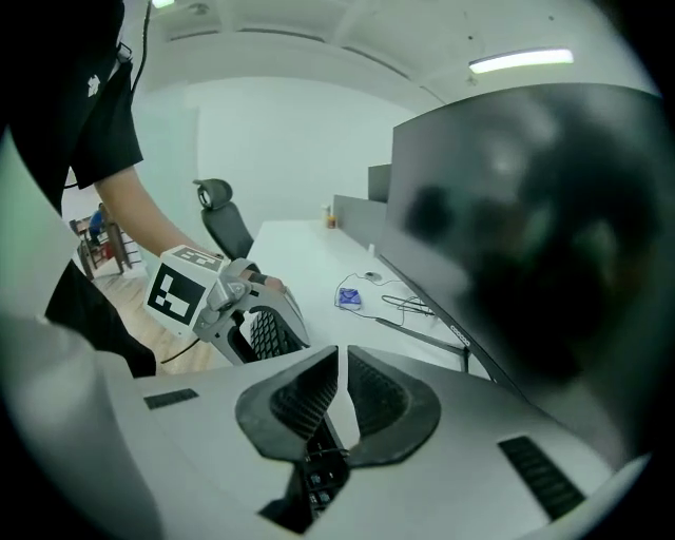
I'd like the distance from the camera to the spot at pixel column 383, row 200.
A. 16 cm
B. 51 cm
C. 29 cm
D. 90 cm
D
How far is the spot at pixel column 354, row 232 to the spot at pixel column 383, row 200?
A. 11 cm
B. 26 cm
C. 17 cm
B
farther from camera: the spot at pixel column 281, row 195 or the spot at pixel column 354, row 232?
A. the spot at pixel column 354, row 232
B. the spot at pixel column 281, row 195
B
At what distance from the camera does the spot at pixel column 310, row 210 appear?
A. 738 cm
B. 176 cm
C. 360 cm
B
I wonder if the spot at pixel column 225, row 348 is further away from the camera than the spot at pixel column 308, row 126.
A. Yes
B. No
B
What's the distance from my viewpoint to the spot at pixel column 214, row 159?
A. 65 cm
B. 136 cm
B
